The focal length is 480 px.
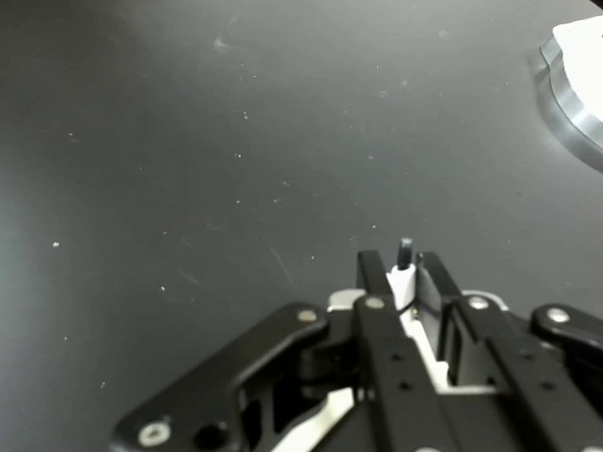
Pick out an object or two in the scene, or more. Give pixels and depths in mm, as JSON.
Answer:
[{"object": "pen", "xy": [405, 283], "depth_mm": 167}]

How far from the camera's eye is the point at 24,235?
25.2 cm

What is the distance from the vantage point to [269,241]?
0.28 metres

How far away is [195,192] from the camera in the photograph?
0.948 ft

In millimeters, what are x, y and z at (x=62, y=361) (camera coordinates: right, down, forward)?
(-111, 63, 225)

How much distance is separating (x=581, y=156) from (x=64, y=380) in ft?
1.32

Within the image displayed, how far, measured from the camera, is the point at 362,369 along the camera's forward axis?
10.6 cm

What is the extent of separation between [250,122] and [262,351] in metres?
0.24

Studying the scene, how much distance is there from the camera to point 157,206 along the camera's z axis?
27.8 centimetres

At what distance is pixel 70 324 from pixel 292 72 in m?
0.23

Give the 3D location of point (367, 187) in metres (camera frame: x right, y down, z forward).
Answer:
(0.045, -0.026, 0.322)

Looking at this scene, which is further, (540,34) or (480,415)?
(540,34)

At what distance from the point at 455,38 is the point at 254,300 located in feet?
1.06

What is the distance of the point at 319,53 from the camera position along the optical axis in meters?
0.38

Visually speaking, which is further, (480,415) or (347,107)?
(347,107)

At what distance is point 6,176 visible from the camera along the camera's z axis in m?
0.27

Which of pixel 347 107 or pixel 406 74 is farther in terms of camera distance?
pixel 406 74

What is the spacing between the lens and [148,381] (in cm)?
22.9
